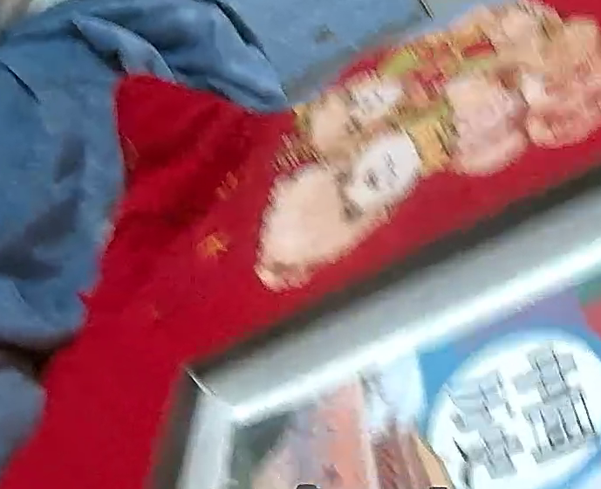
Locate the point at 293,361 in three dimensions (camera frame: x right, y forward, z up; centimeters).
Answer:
(-0.4, 31.1, -5.6)

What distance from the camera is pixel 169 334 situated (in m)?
0.46

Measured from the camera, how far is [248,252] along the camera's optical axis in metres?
0.48

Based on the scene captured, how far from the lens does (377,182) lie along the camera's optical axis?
1.494ft

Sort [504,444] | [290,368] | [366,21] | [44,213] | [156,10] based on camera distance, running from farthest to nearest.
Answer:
1. [366,21]
2. [156,10]
3. [44,213]
4. [290,368]
5. [504,444]

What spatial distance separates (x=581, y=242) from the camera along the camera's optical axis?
0.849 ft

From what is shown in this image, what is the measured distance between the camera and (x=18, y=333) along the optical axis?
1.662 feet

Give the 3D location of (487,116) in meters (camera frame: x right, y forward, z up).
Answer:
(0.126, 0.431, 0.091)

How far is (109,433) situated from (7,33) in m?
0.52

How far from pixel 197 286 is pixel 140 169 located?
0.648ft

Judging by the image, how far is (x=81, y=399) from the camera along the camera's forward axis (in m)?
0.46

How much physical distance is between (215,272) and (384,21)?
557mm

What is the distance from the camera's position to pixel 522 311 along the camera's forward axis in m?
0.26

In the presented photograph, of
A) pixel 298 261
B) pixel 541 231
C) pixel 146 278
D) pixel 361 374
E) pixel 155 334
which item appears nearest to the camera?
pixel 541 231

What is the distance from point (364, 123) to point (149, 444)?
12.26 inches

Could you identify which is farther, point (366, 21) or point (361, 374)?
point (366, 21)

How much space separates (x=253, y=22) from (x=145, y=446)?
70.0 cm

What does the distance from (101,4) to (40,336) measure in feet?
1.23

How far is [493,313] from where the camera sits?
0.27 meters

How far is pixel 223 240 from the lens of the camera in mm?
519

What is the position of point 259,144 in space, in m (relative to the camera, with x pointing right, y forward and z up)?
(-0.041, 0.644, 0.100)

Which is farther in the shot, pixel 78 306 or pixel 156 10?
pixel 156 10

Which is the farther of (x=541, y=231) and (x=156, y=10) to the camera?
(x=156, y=10)
